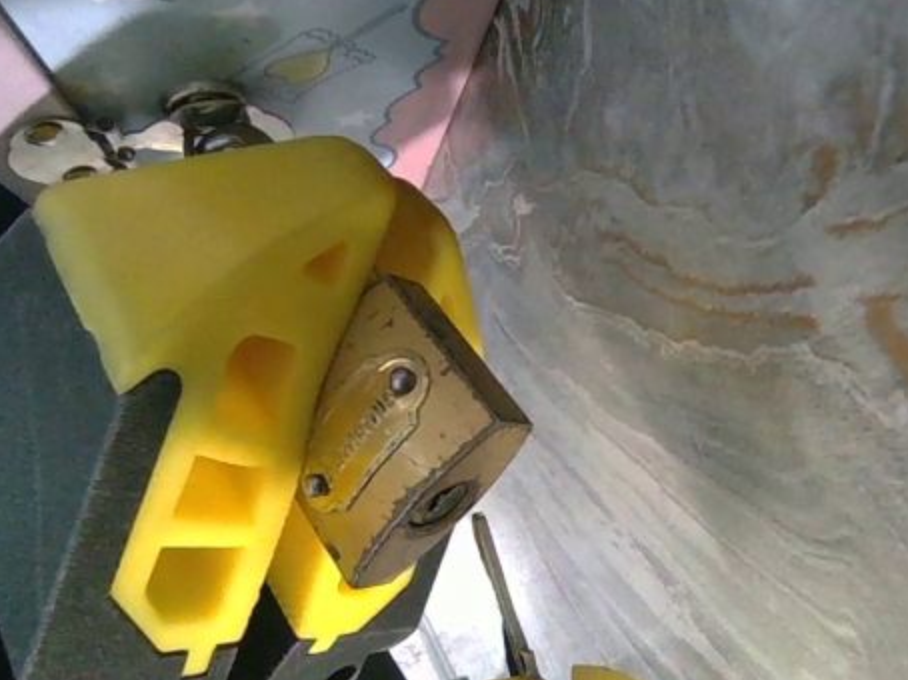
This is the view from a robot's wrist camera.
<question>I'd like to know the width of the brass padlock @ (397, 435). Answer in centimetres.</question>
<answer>around 3.0 centimetres</answer>
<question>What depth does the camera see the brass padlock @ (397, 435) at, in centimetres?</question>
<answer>around 9.1 centimetres</answer>
